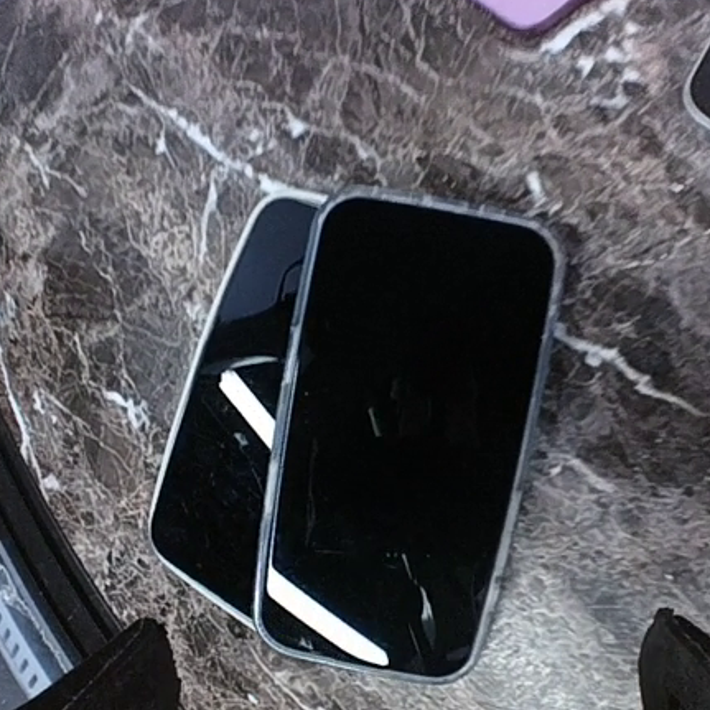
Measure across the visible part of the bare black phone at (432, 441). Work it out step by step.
Actual size: about 7.4 cm
Opposite edges: (279, 412), (524, 459)
Size in pixels = sqrt((524 - 279)^2 + (459 - 412)^2) = 249 px
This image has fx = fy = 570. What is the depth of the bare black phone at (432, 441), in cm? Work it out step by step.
Distance from the camera = focal length * actual size / size in pixels = 570 * 7.4 / 249 = 16.9 cm
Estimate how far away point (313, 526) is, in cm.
16.7
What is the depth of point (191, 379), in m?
0.20
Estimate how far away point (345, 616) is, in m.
0.17
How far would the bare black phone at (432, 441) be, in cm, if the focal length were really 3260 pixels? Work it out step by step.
Distance from the camera = focal length * actual size / size in pixels = 3260 * 7.4 / 249 = 96.9 cm
